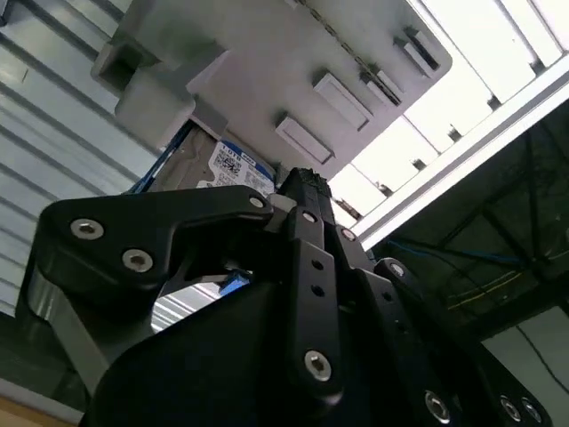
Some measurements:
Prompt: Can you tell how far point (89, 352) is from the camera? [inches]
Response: 2.5 in

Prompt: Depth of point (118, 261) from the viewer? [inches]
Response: 2.7 in

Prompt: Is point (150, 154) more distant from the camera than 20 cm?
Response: yes

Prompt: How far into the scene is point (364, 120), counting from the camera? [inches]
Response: 11.7 in

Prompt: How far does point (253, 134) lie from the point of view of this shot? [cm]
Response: 31.4 cm

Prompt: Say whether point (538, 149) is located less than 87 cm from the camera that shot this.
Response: no

